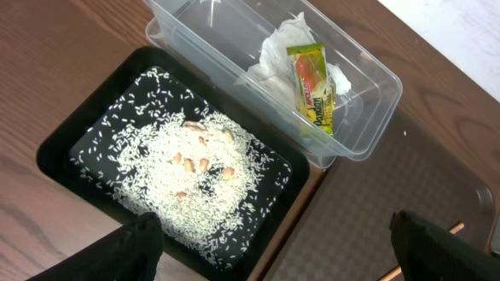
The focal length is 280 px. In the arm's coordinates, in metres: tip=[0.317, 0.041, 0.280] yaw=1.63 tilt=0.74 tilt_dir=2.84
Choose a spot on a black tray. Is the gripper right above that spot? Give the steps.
Black tray: pixel (69, 139)
Going straight down, the gripper lands at: (207, 199)
Error right in the picture ~ -0.165 m
Error up in the picture ~ 0.068 m
Picture right, in the arm's axes = (cos(yaw), sin(yaw)) = (cos(1.63), sin(1.63)) = (-0.059, 0.998)
Picture up, in the arm's axes = (-sin(yaw), cos(yaw)) = (-0.998, -0.059)
Move = error right * picture right + error up * picture up = -0.165 * (-0.059, 0.998) + 0.068 * (-0.998, -0.059) = (-0.058, -0.169) m
Goal = tip + move = (0.317, 0.041) + (-0.058, -0.169) = (0.259, -0.128) m
Length of the move = sqrt((-0.058)**2 + (-0.169)**2) = 0.179 m
Lined up (within 0.02 m)? 0.179 >= 0.02, so no
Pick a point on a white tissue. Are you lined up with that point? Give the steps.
White tissue: pixel (270, 73)
Going straight down, the gripper lands at: (207, 199)
Error right in the picture ~ 0.076 m
Error up in the picture ~ 0.180 m
Picture right, in the arm's axes = (cos(yaw), sin(yaw)) = (cos(1.63), sin(1.63)) = (-0.059, 0.998)
Picture up, in the arm's axes = (-sin(yaw), cos(yaw)) = (-0.998, -0.059)
Move = error right * picture right + error up * picture up = 0.076 * (-0.059, 0.998) + 0.180 * (-0.998, -0.059) = (-0.184, 0.065) m
Goal = tip + move = (0.317, 0.041) + (-0.184, 0.065) = (0.133, 0.106) m
Length of the move = sqrt((-0.184)**2 + 0.065**2) = 0.195 m
Lined up (within 0.02 m)? 0.195 >= 0.02, so no
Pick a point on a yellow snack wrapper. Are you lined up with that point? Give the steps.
Yellow snack wrapper: pixel (316, 88)
Going straight down, the gripper lands at: (207, 199)
Error right in the picture ~ 0.137 m
Error up in the picture ~ 0.156 m
Picture right, in the arm's axes = (cos(yaw), sin(yaw)) = (cos(1.63), sin(1.63)) = (-0.059, 0.998)
Picture up, in the arm's axes = (-sin(yaw), cos(yaw)) = (-0.998, -0.059)
Move = error right * picture right + error up * picture up = 0.137 * (-0.059, 0.998) + 0.156 * (-0.998, -0.059) = (-0.164, 0.128) m
Goal = tip + move = (0.317, 0.041) + (-0.164, 0.128) = (0.153, 0.169) m
Length of the move = sqrt((-0.164)**2 + 0.128**2) = 0.208 m
Lined up (within 0.02 m)? 0.208 >= 0.02, so no
